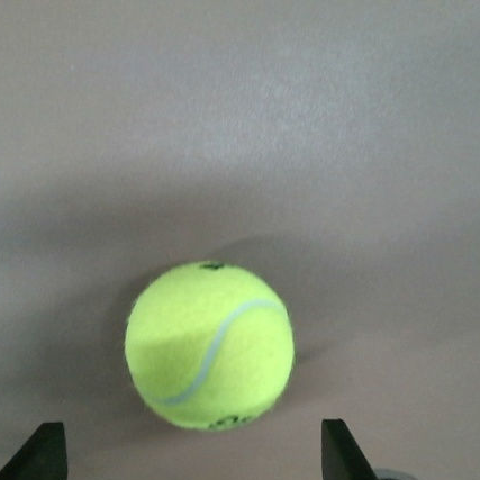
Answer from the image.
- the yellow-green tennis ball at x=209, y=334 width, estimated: 6.7 cm.
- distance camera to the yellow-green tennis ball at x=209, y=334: 15.6 cm.
